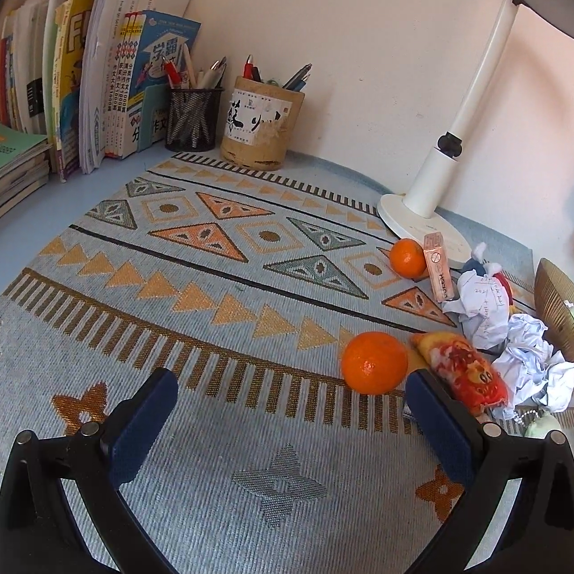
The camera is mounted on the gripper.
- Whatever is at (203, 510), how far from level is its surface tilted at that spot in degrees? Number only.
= 0
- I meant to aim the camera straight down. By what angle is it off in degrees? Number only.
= 48
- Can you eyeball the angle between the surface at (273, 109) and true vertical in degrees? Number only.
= 2
